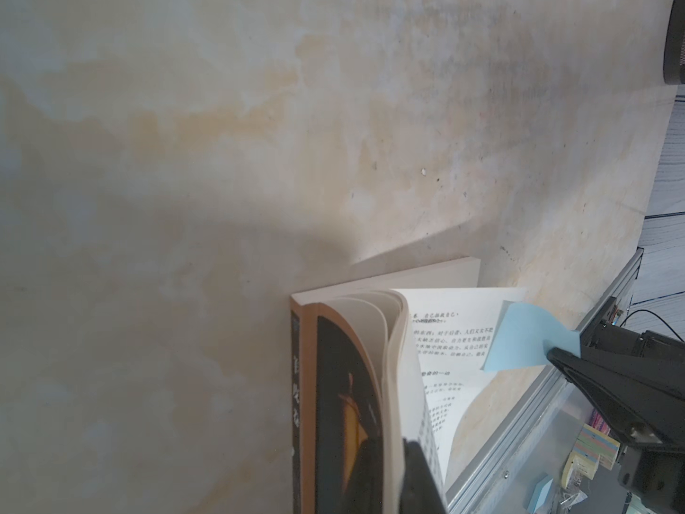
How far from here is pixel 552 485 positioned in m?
0.630

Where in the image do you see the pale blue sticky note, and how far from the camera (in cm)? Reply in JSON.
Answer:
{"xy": [520, 336], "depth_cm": 19.5}

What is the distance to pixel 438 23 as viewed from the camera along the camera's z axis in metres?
0.158

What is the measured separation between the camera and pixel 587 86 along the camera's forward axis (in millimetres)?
276

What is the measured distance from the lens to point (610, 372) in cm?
17.6

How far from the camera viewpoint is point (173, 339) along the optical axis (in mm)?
123

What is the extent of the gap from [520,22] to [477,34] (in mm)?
47

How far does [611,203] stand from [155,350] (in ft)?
1.814

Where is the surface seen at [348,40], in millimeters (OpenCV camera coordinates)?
(3, -83, 133)

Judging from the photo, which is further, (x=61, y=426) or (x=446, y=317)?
(x=446, y=317)

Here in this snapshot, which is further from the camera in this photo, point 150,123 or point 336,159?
point 336,159

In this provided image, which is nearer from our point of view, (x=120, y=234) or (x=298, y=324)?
(x=120, y=234)

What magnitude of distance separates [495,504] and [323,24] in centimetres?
54.1

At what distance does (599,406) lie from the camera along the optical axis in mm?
191

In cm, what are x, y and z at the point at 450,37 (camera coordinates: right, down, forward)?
(5.8, -10.8, 16.4)

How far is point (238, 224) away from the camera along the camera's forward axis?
12.6 centimetres

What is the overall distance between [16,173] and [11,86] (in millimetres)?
19

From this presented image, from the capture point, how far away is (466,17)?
16.7 centimetres
